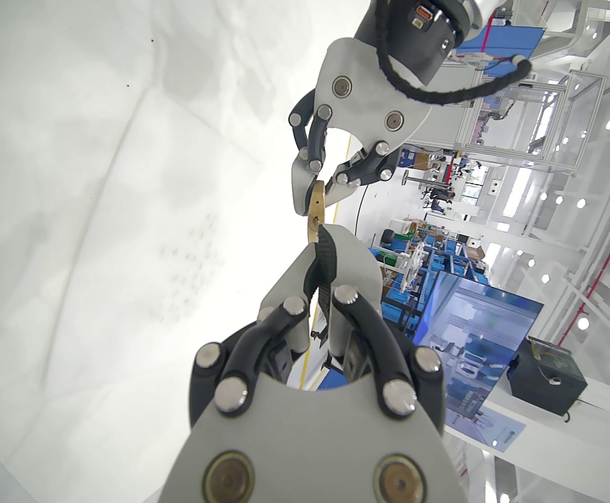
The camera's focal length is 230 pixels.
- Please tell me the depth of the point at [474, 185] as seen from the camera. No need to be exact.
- roughly 5.9m
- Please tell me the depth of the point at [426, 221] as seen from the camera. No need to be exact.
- roughly 6.6m
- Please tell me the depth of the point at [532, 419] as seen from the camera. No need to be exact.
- roughly 2.5m
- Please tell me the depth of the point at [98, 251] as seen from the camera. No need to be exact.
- roughly 0.2m
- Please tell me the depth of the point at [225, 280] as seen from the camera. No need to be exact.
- roughly 0.3m
